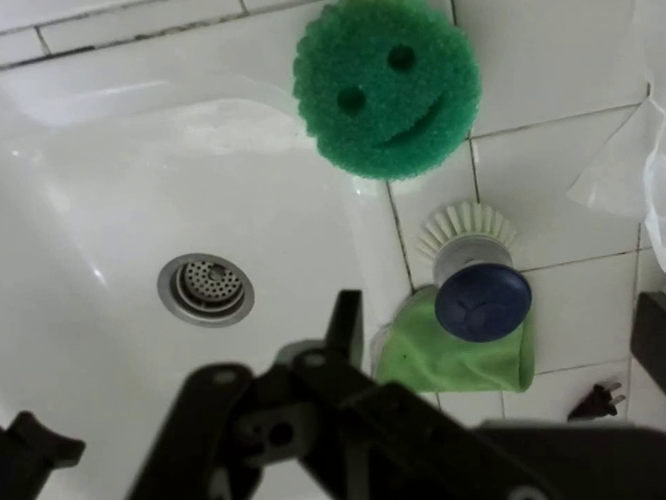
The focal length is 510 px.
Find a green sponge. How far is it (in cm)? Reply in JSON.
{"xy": [385, 63], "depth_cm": 25.6}
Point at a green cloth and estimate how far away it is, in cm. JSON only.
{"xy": [438, 363], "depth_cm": 39.5}
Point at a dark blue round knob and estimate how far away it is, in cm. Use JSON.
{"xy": [483, 297], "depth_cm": 28.9}
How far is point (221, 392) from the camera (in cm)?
10.2
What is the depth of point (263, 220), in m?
0.567
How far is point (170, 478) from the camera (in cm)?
8.1
